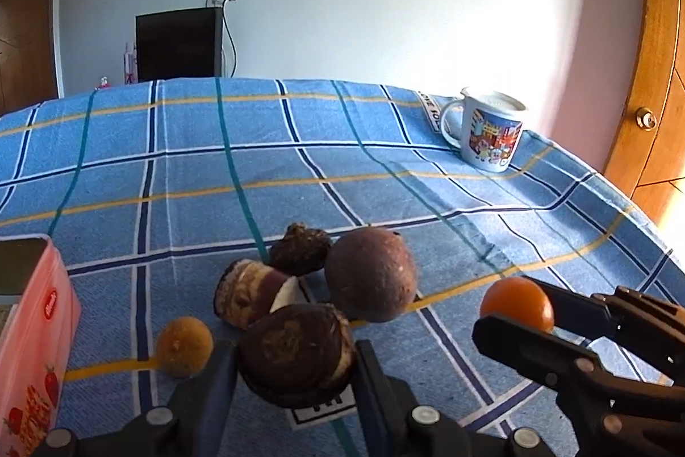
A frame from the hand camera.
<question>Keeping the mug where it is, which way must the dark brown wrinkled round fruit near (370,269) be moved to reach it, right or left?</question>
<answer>right</answer>
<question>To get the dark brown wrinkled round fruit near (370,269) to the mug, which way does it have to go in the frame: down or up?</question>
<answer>up</answer>
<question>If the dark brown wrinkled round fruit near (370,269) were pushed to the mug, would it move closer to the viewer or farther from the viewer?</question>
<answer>farther</answer>
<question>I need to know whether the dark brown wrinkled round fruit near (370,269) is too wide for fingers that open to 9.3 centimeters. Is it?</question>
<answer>nope</answer>
